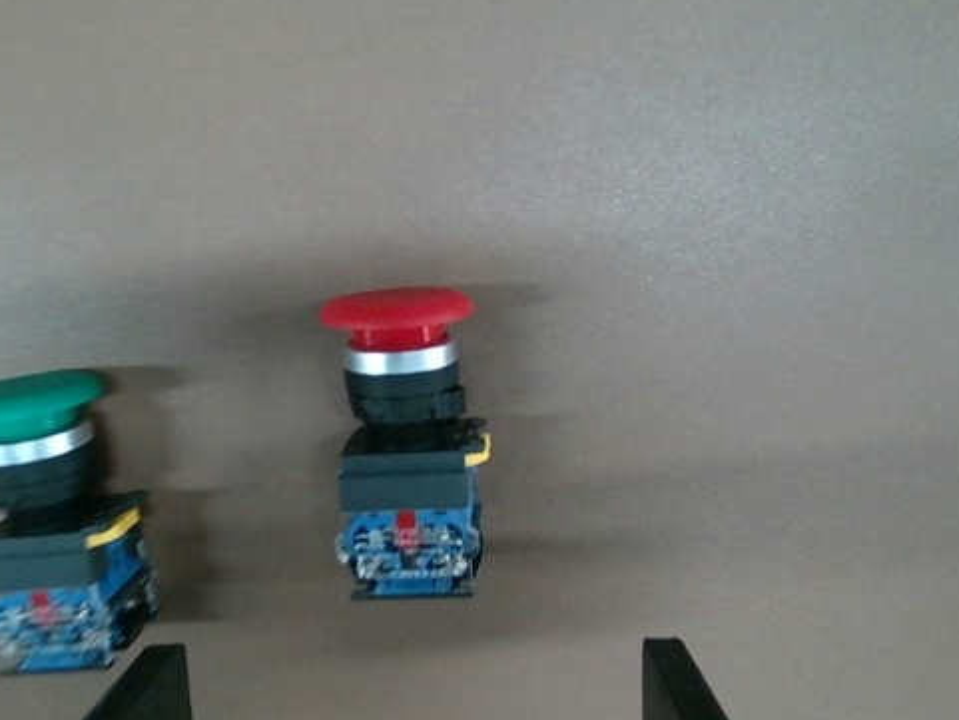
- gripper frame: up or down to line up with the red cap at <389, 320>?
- To aim directly at the red cap at <389, 320>, the end effector must shift, in its own frame, up.
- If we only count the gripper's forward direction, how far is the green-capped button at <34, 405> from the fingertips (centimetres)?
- The axial distance from the jaws to the green-capped button at <34, 405> is 4.3 cm.
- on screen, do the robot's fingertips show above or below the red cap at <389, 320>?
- The robot's fingertips appear below the red cap at <389, 320> in the image.
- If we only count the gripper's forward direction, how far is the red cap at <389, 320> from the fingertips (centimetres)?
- The axial distance from the jaws to the red cap at <389, 320> is 3.5 cm.
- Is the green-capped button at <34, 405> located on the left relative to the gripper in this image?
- Yes
